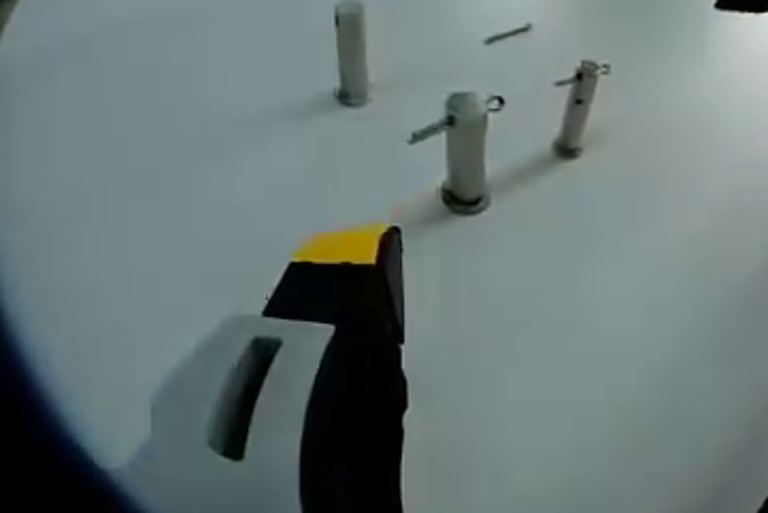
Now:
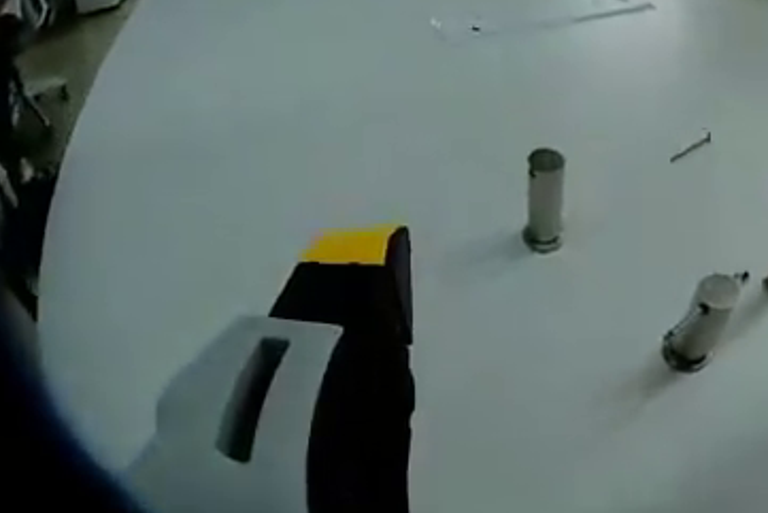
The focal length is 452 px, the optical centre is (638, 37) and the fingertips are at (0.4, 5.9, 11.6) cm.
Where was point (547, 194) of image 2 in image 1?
[350, 46]
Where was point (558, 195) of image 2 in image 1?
[361, 47]
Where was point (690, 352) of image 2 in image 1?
[462, 191]
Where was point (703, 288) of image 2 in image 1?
[449, 102]
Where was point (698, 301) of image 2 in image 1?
[448, 116]
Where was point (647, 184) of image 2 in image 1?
[460, 59]
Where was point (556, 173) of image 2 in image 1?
[355, 23]
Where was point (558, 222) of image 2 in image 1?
[364, 76]
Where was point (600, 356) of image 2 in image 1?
[384, 192]
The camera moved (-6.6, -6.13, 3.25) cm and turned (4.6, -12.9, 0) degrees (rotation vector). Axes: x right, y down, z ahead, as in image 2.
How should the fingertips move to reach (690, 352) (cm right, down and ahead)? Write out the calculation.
In image 1: (462, 191)
Lens distortion: too large to triangulate
Depth by eye ≈ 18.1 cm
Right of the camera ≈ 2.5 cm
Down from the camera ≈ 15.4 cm
Offset = (right, down, depth) - fingertips = (2.5, 15.4, 18.1) - (0.4, 5.9, 11.6) = (2.1, 9.5, 6.5) cm
Between the fingers? no
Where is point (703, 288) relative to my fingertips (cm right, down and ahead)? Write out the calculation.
In image 1: (449, 102)
Lens distortion: too large to triangulate
Depth by eye ≈ 16.8 cm
Right of the camera ≈ 2.7 cm
Down from the camera ≈ 10.6 cm
Offset = (right, down, depth) - fingertips = (2.7, 10.6, 16.8) - (0.4, 5.9, 11.6) = (2.3, 4.7, 5.2) cm
Between the fingers? no
